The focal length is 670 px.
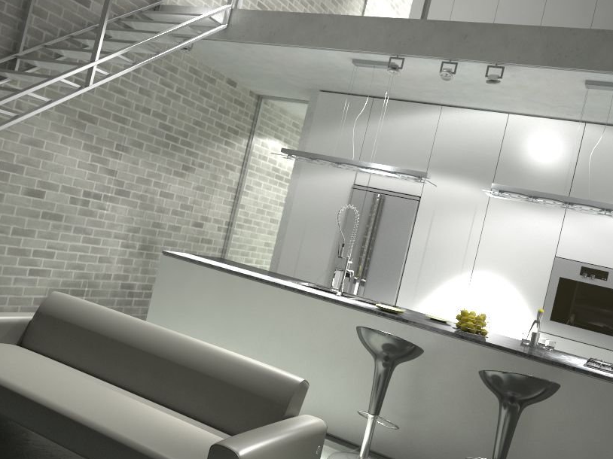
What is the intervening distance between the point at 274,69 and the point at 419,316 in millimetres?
3179

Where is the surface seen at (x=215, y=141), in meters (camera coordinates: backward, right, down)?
(-7.95, -1.08, -1.05)

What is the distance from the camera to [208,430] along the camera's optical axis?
3.17 meters

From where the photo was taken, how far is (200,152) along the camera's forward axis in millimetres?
7743

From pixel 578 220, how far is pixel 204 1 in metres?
4.47

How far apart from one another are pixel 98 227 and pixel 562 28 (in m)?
4.51

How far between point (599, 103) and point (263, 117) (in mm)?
4227

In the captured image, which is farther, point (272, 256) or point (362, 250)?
point (272, 256)

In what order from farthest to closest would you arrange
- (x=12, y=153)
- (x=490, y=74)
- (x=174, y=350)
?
(x=12, y=153)
(x=490, y=74)
(x=174, y=350)

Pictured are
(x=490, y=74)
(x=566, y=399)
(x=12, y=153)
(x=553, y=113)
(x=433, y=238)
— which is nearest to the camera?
(x=566, y=399)

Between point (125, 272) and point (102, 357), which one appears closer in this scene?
point (102, 357)

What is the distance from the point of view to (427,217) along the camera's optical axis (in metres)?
6.72

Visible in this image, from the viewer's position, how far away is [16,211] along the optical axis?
570cm

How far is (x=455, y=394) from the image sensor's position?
179 inches

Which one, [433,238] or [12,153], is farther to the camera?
[433,238]

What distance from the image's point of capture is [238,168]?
8.48 m

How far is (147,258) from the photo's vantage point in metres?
7.30

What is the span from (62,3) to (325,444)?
4209 millimetres

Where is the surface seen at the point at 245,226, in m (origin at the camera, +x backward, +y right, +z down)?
(-8.43, -0.77, -0.03)

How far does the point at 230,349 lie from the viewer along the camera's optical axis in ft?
17.6

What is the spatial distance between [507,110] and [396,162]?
121 centimetres

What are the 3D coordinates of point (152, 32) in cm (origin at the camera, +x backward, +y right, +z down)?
(-565, -131, -168)

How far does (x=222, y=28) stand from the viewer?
20.2ft
